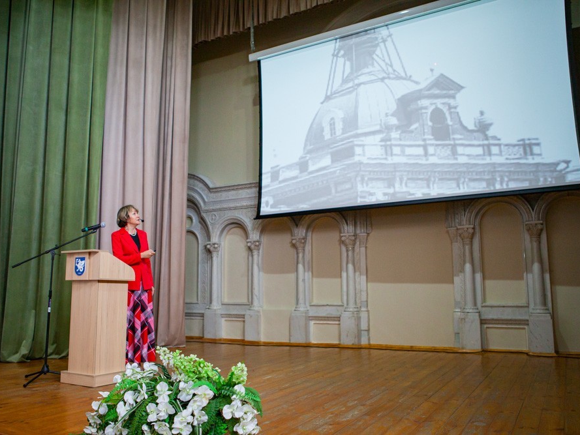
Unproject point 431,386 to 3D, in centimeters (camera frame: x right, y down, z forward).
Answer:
(99, 118, 344)

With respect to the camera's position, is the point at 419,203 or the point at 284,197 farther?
the point at 284,197

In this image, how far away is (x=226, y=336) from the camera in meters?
6.63

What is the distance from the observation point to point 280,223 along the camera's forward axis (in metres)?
6.46

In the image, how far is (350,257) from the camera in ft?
19.4

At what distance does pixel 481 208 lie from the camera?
5.33 meters

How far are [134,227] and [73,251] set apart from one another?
0.68 meters

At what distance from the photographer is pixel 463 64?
5280 millimetres

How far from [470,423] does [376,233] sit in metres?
3.49

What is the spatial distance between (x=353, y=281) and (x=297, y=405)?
10.1 feet

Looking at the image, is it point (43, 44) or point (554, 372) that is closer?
point (554, 372)

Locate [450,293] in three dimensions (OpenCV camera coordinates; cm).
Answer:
(176, 83, 540)

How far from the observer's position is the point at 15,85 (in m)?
5.08

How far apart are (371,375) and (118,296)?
81.3 inches

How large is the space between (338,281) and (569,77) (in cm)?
325

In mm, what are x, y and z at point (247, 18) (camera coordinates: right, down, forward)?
(-583, -2729, 6662)

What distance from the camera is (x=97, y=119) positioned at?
17.6 ft

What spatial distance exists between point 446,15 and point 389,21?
0.63m

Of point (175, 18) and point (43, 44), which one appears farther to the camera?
point (175, 18)

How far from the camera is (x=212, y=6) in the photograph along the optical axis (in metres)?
6.99

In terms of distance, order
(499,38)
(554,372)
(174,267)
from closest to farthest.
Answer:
1. (554,372)
2. (499,38)
3. (174,267)

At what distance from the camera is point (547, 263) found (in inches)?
196

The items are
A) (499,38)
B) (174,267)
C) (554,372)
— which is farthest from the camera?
(174,267)
